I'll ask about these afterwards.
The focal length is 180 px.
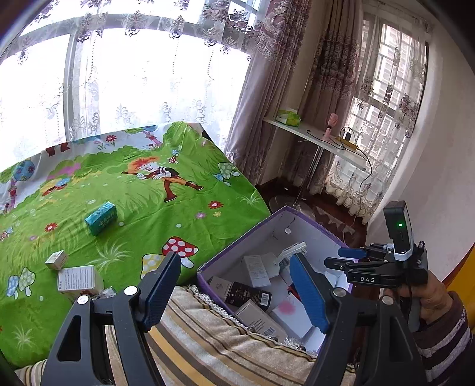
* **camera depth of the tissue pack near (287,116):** 0.971 meters.
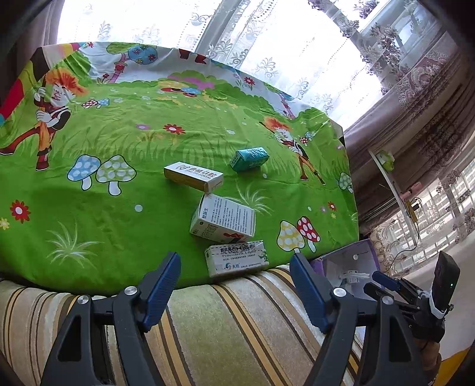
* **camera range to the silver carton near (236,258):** 0.201 meters.
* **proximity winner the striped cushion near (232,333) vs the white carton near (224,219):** The striped cushion.
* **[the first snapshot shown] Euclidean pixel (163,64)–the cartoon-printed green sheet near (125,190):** 0.603 meters.
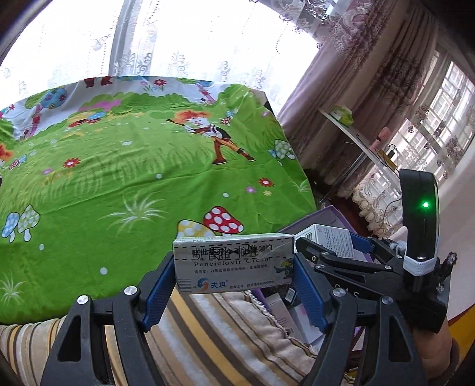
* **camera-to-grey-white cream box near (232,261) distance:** 0.101 meters.
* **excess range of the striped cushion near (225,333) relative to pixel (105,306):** 0.066 meters.
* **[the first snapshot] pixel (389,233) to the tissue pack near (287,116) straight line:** 0.993 meters.
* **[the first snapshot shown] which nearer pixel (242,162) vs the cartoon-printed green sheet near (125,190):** The cartoon-printed green sheet near (125,190).
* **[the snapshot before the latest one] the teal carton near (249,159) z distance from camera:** 0.295 meters.
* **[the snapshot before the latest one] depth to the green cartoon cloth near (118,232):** 0.175 meters.
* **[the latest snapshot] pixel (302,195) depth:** 0.398 meters.
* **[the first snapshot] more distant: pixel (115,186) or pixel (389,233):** Pixel (115,186).
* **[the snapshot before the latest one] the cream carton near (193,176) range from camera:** 0.207 meters.
